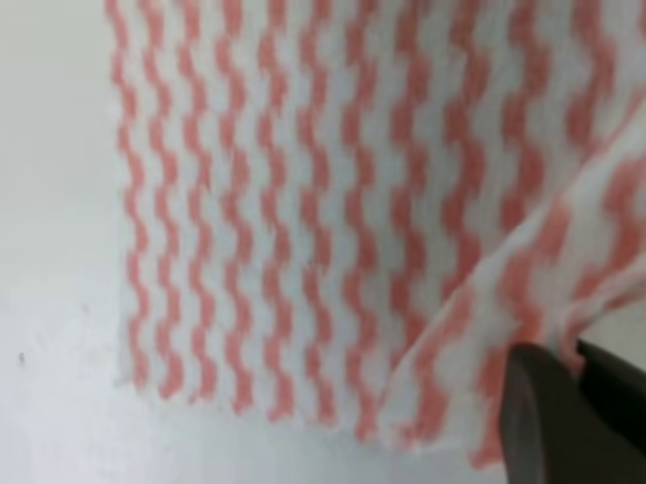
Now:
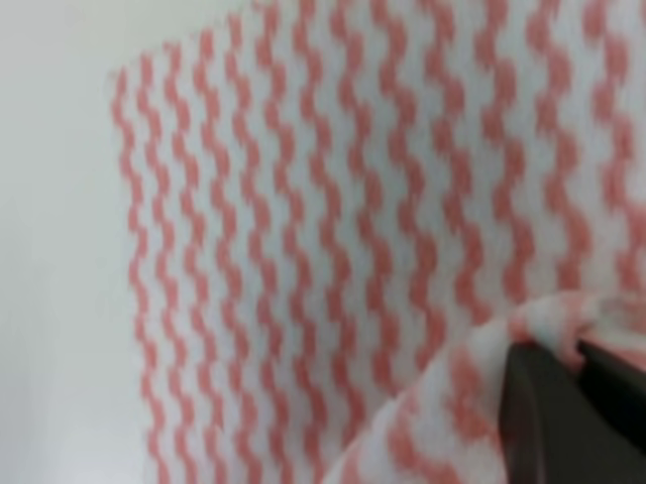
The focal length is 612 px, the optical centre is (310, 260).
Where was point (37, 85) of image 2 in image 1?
out of view
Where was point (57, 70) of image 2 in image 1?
out of view
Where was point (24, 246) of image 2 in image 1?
out of view
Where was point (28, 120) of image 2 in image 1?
out of view
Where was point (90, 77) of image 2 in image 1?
out of view
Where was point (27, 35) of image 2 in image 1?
out of view
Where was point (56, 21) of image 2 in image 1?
out of view
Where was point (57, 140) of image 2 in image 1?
out of view
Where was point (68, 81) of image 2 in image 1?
out of view
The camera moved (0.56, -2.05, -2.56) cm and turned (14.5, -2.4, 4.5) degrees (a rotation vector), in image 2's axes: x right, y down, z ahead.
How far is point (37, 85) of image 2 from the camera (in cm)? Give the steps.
Match in image 1: out of view, so can't triangulate
Depth by eye ~ 25.5 cm
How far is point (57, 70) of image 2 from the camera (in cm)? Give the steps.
Match in image 1: out of view, so can't triangulate
Depth by eye ~ 24.9 cm
